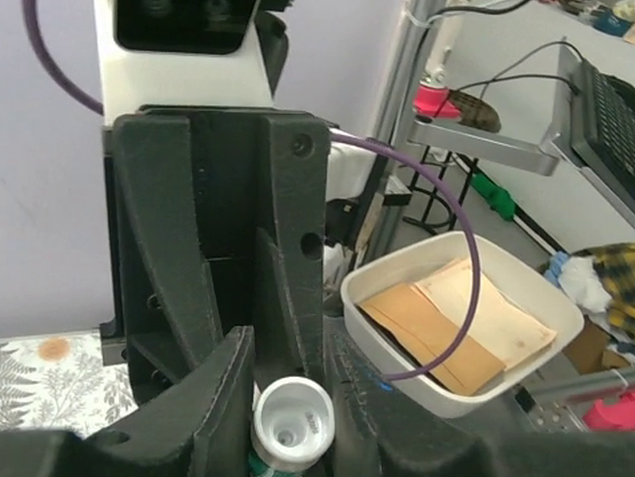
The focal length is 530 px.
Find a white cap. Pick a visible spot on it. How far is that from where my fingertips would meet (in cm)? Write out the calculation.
Where the fingertips would meet: pixel (290, 339), depth ≈ 14.9 cm
White cap: pixel (295, 417), depth ≈ 12.7 cm
Forward = object depth - fingertip depth = 12.7 - 14.9 = -2.2 cm
Right of the fingertips ≈ 0.1 cm
Down from the fingertips ≈ 1.6 cm
Straight-line distance = √(forward² + right² + down²) = √((-2.2)² + 0.1² + 1.6²) = 2.7 cm
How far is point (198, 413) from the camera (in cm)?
8.5
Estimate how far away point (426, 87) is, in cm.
138.1
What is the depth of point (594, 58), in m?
2.388
